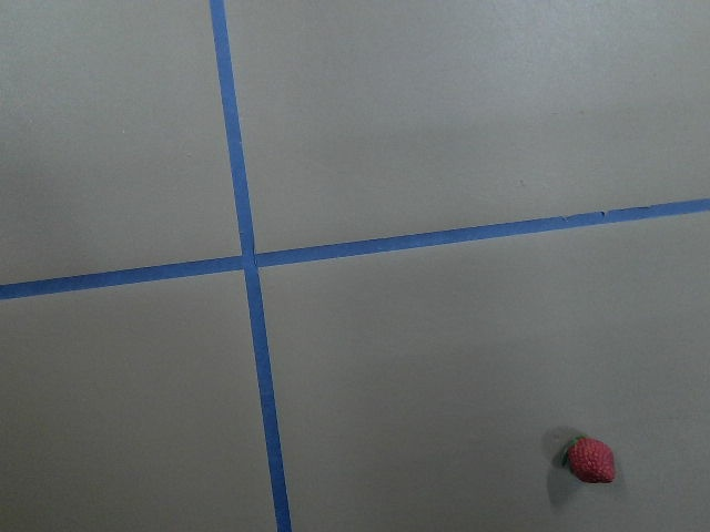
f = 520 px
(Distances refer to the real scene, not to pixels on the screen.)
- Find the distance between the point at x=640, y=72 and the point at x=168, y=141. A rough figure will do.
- Just about 36 centimeters.
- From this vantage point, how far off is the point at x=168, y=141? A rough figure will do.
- Estimated at 36 centimeters.
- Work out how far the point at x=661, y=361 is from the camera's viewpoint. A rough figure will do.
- The depth is 39 centimeters.
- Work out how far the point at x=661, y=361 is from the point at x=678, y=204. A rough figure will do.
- Somewhere around 12 centimeters.
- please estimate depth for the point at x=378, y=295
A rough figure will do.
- Roughly 37 centimeters from the viewpoint.
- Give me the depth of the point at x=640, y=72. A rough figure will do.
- The depth is 40 centimeters.
